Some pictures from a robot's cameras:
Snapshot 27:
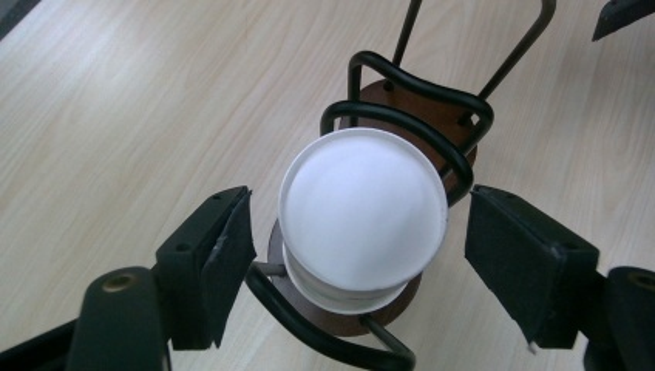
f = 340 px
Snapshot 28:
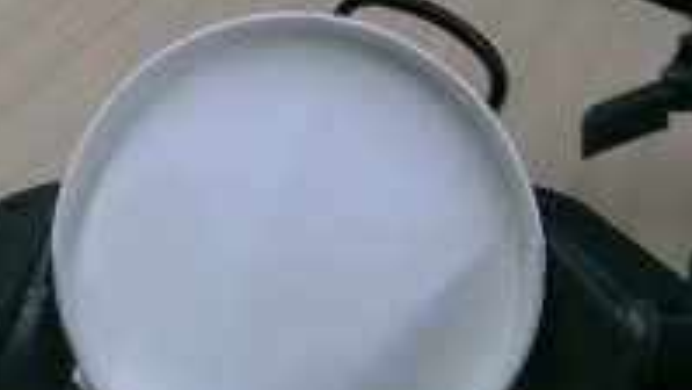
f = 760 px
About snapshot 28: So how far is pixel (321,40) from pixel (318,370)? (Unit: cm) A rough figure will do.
roughly 4 centimetres
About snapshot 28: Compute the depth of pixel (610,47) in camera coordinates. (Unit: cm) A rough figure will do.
roughly 52 centimetres
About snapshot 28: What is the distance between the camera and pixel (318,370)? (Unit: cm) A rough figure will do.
roughly 8 centimetres
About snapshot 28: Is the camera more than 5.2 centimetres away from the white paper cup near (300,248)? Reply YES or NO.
YES
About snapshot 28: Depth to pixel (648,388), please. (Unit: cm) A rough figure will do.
roughly 8 centimetres
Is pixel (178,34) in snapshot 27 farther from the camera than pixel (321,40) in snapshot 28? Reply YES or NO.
YES
